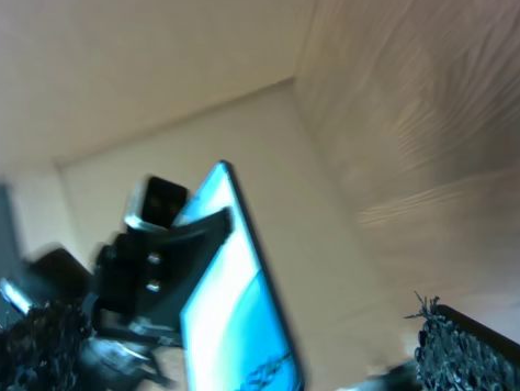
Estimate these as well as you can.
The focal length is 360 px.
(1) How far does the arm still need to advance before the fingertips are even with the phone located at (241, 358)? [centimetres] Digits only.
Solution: 4.4
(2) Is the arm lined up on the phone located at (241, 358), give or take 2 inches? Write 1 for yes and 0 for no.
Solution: 0
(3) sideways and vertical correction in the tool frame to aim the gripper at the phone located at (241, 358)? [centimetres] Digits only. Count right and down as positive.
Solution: (-0.6, 6.6)
